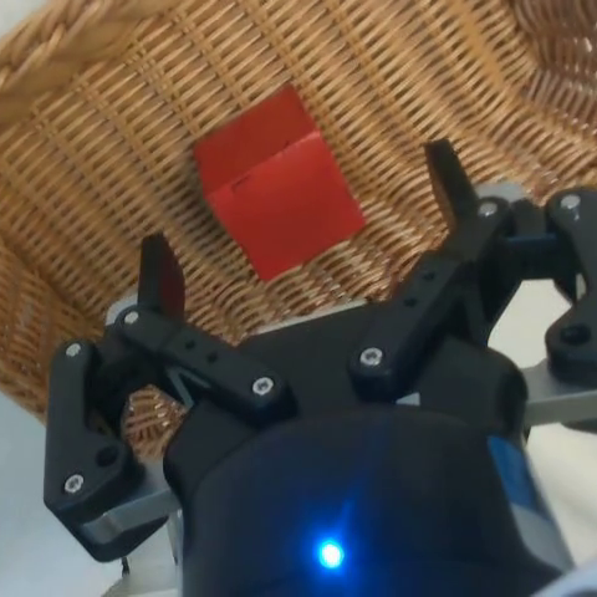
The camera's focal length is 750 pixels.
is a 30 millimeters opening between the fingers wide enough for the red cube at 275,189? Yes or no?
No.

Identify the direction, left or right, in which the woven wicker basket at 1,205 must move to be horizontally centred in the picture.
Right.

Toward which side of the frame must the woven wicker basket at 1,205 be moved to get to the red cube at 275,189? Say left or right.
Right.

